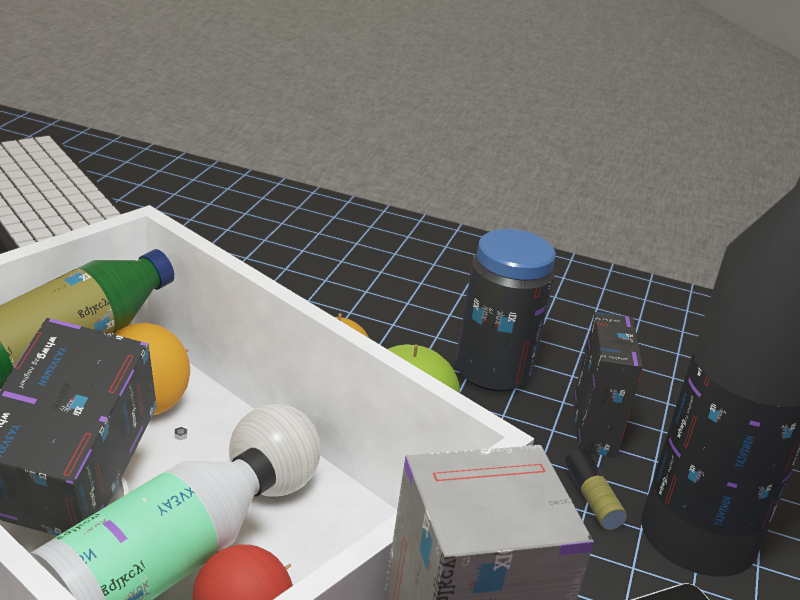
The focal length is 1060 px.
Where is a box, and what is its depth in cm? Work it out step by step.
Pixel: (71, 424)
Opposite edges: (45, 531), (95, 330)
Apparent size = sqrt((95 - 45)^2 + (531 - 330)^2) = 207 px
Actual size: about 13.3 cm
Depth = focal length * actual size / apparent size = 1060 * 13.3 / 207 = 68.1 cm
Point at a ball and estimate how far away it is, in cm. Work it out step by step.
Pixel: (280, 444)
Opposite edges: (246, 415), (307, 480)
Apparent size = sqrt((307 - 246)^2 + (480 - 415)^2) = 89 px
Actual size: about 6.3 cm
Depth = focal length * actual size / apparent size = 1060 * 6.3 / 89 = 75.0 cm
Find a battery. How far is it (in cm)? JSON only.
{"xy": [595, 489], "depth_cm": 80.0}
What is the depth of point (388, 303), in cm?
102.8
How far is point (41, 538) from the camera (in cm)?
71.1
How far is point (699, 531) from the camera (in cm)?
74.6
